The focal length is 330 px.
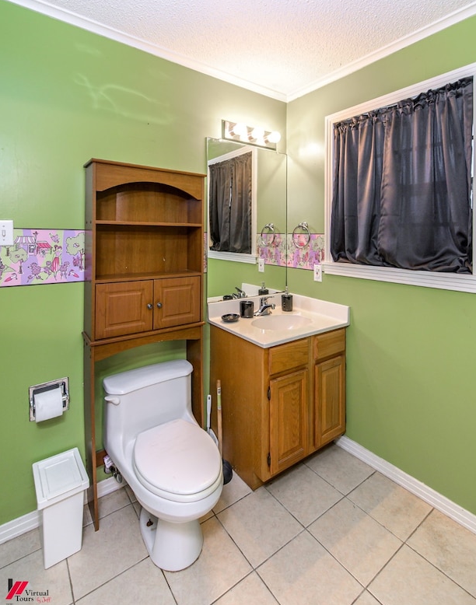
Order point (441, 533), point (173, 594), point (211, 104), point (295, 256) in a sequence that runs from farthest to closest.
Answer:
point (295, 256)
point (211, 104)
point (441, 533)
point (173, 594)

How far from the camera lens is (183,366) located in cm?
192

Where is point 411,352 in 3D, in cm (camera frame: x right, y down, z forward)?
(96, 28, 185)

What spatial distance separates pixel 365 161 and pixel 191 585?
2.25m

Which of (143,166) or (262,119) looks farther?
(262,119)

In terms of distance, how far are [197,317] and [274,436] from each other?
2.53 feet

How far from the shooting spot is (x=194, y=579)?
1411mm

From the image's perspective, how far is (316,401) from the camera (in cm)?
201

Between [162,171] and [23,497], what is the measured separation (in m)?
1.76

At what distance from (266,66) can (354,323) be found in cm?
166

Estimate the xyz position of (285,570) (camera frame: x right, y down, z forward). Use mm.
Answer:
(208, 1168, 1456)

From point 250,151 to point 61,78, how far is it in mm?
1139

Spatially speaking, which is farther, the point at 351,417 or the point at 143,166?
the point at 351,417

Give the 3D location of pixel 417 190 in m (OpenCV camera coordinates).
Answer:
(0.90, -0.57, 1.69)

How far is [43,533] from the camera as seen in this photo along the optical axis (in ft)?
4.73

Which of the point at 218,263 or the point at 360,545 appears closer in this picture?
the point at 360,545

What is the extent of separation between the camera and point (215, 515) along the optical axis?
174 cm

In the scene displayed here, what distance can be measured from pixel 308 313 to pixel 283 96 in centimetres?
156

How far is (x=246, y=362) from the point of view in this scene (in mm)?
1853

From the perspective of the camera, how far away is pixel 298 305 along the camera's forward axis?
2.47 metres

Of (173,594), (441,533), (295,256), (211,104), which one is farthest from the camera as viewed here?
(295,256)

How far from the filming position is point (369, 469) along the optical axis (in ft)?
6.82

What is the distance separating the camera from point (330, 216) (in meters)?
2.16
